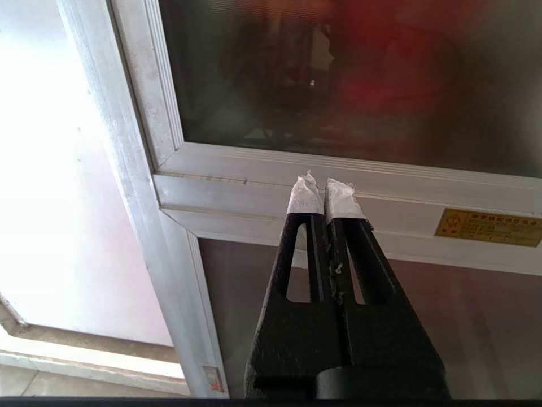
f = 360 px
farther from camera: the point at 512,109 or the point at 255,293?
The point at 255,293.
Distance of the point at 58,356 from the lens? Roughly is fine.
109 cm.
How much farther than the point at 160,72 is the point at 26,62 from the camera? Roughly is fine.
25 cm.
The point at 358,151 or the point at 166,199, farther from camera?
The point at 166,199.
How far is it from the point at 255,293 over to the point at 358,151? Roughly is fine.
21 cm.
